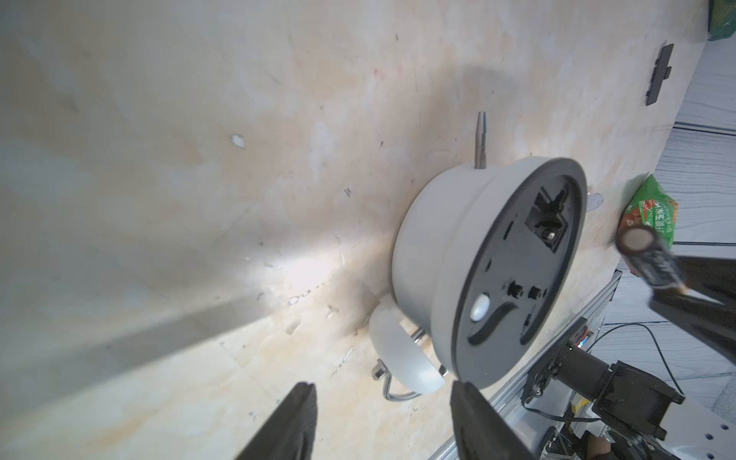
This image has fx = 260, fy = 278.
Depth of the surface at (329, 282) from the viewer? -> 12.3 cm
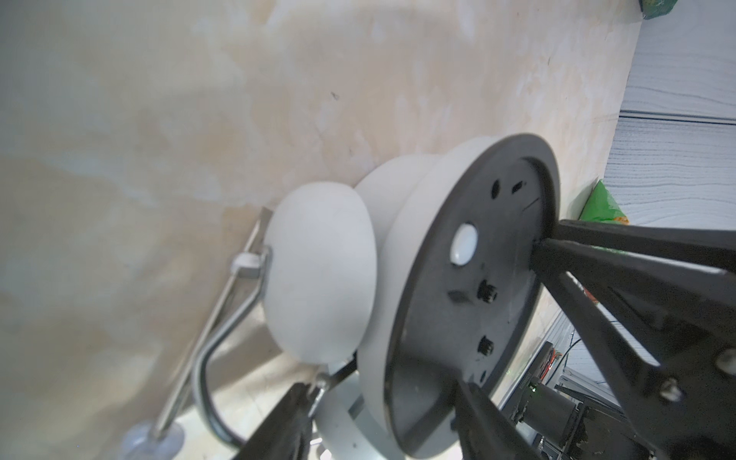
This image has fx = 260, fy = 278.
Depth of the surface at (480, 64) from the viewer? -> 13.3 cm
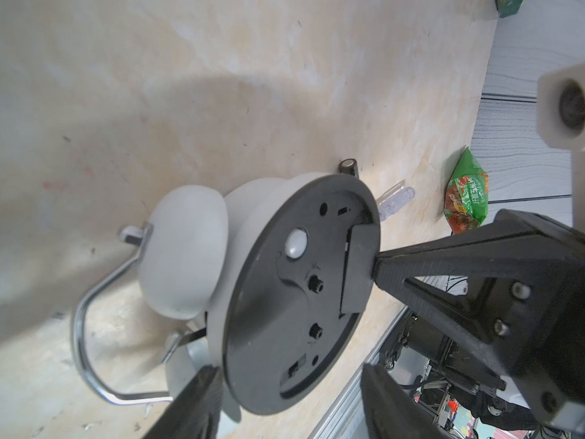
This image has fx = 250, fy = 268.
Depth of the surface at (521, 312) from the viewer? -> 11.1 cm
